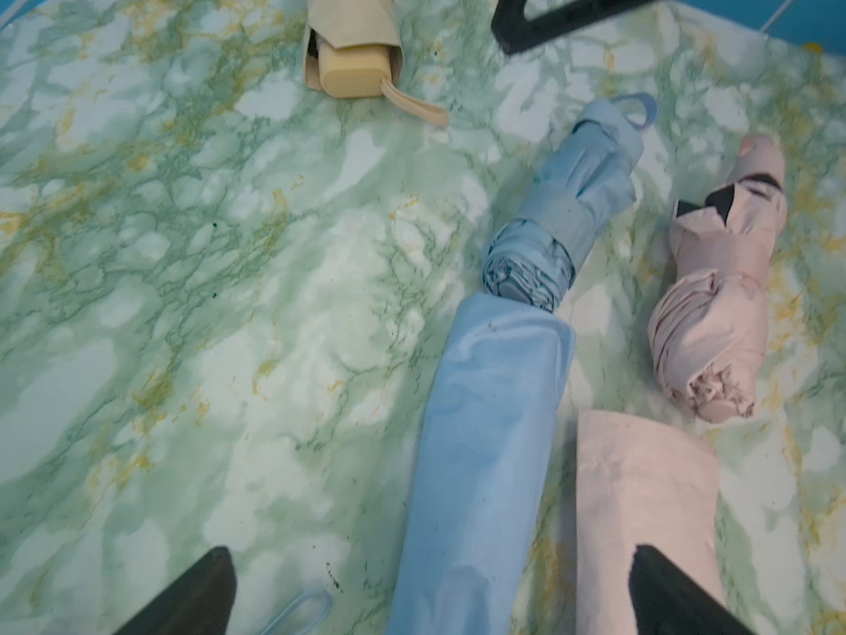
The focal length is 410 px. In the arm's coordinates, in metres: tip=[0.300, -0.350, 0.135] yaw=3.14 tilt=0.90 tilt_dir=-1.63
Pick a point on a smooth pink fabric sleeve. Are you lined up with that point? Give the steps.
Smooth pink fabric sleeve: at (641, 488)
Where the gripper would land if it went straight down: (412, 555)
Error right in the picture ≈ 0.110 m
Error up in the picture ≈ 0.026 m
Picture right, in the arm's axes = (cos(yaw), sin(yaw)) = (cos(3.14), sin(3.14)) = (-1.000, 0.002)
Picture up, in the arm's axes = (-sin(yaw), cos(yaw)) = (-0.002, -1.000)
Move = error right × picture right + error up × picture up = 0.110 × (-1.000, 0.002) + 0.026 × (-0.002, -1.000) = (-0.110, -0.026) m
Target = tip + move = (0.300, -0.350) + (-0.110, -0.026) = (0.190, -0.376) m
Distance to move = √((-0.110)² + (-0.026)²) = 0.113 m
Lined up (within 0.02 m)? 0.113 ≥ 0.02, so no
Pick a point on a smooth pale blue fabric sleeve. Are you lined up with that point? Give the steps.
Smooth pale blue fabric sleeve: at (483, 475)
Where the gripper would land if it went straight down: (412, 555)
Error right in the picture ≈ 0.032 m
Error up in the picture ≈ 0.029 m
Picture right, in the arm's axes = (cos(yaw), sin(yaw)) = (cos(3.14), sin(3.14)) = (-1.000, 0.002)
Picture up, in the arm's axes = (-sin(yaw), cos(yaw)) = (-0.002, -1.000)
Move = error right × picture right + error up × picture up = 0.032 × (-1.000, 0.002) + 0.029 × (-0.002, -1.000) = (-0.032, -0.029) m
Target = tip + move = (0.300, -0.350) + (-0.032, -0.029) = (0.268, -0.379) m
Distance to move = √((-0.032)² + (-0.029)²) = 0.043 m
Lined up (within 0.02 m)? 0.043 ≥ 0.02, so no
